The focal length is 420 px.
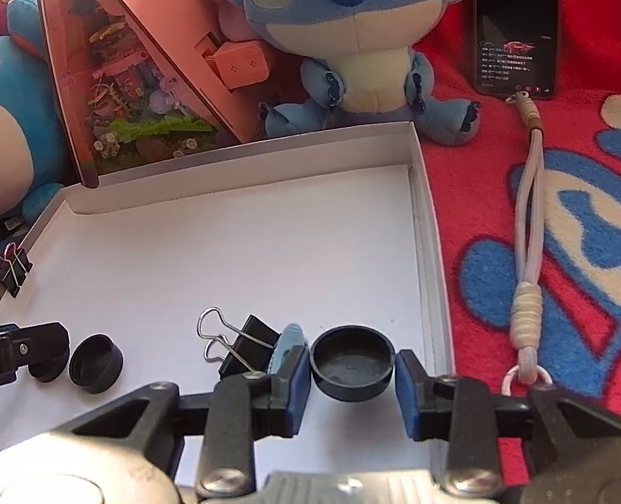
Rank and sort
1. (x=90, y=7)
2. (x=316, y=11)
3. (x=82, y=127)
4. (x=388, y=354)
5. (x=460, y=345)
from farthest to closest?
(x=82, y=127) > (x=90, y=7) > (x=316, y=11) > (x=460, y=345) > (x=388, y=354)

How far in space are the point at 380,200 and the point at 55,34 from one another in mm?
289

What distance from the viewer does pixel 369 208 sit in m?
0.264

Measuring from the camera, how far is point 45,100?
32.5 cm

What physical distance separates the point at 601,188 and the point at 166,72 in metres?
0.315

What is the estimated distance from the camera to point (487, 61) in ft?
1.090

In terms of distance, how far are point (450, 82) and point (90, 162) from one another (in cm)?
33.9

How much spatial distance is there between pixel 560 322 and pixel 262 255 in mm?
172

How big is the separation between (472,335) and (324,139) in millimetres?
163

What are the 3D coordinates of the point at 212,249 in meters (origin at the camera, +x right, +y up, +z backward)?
(-0.064, 0.002, -0.276)

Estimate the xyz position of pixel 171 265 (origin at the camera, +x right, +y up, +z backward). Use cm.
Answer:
(-9.2, -0.9, -27.4)

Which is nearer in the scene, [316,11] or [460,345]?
[460,345]

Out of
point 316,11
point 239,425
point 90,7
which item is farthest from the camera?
point 90,7

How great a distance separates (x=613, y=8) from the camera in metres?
0.279

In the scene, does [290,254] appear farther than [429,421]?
Yes

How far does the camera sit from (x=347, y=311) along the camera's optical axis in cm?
21.7

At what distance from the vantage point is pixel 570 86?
318 millimetres

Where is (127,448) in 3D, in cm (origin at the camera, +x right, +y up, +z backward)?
(-3.2, -3.3, -6.3)

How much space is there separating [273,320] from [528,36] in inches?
12.53

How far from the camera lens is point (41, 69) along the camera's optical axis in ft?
1.047

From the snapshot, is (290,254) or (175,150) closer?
(290,254)

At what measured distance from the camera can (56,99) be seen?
30.8cm

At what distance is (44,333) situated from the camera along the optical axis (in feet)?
0.631
